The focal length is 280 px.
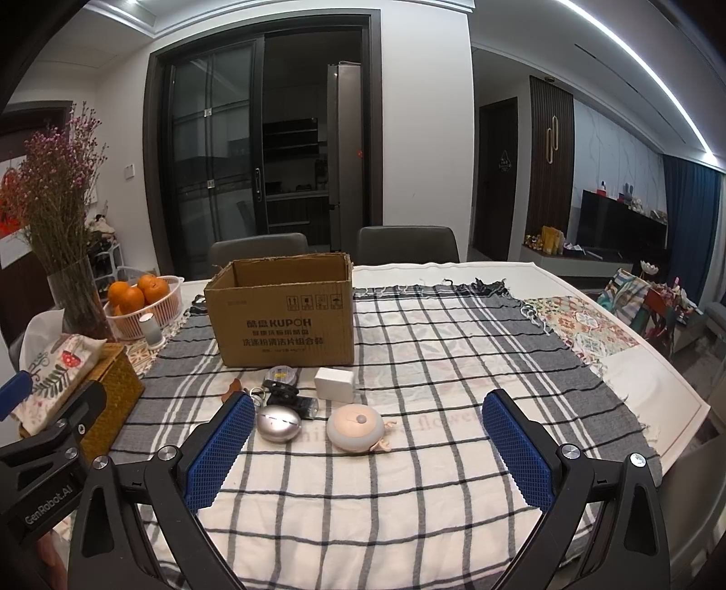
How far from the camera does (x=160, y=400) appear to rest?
36.0 centimetres

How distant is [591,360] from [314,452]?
1.776 ft

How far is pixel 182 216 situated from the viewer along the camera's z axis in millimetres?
1529

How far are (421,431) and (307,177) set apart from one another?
12.543ft

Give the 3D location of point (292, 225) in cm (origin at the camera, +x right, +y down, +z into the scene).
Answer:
(-98.2, -113.8, 345.7)

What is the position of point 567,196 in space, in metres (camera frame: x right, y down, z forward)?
(2.258, -1.305, 2.355)

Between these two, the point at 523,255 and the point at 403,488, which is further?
the point at 523,255

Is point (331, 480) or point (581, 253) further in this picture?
point (581, 253)

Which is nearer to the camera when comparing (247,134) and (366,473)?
(366,473)

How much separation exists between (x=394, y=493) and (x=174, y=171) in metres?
2.061

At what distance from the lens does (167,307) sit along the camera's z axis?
0.562 meters

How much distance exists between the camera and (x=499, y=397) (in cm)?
9.5

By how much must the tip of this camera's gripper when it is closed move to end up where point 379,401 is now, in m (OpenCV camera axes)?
(0.016, 0.092, 0.259)

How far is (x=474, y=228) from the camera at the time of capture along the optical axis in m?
3.736

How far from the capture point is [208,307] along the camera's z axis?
0.385 meters

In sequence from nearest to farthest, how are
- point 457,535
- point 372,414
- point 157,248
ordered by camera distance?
point 457,535 → point 372,414 → point 157,248

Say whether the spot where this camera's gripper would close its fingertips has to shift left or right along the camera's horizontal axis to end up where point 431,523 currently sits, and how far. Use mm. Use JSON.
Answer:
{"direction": "right", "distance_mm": 65}

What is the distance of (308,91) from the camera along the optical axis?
2722 millimetres

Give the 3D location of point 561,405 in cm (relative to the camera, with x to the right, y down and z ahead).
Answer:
(30.6, 14.7, 34.7)

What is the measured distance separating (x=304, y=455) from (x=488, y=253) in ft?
12.194

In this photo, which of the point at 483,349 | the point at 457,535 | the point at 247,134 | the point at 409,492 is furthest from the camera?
the point at 247,134

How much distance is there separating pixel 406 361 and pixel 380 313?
6.77 inches

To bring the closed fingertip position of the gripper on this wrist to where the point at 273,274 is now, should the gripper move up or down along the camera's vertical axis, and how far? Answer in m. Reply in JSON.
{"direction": "up", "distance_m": 0.109}

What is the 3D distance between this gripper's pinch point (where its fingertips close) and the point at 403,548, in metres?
0.209

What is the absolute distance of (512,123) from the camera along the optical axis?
7.709 feet

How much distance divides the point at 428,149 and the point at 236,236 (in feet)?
4.392

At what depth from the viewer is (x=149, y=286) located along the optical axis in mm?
522
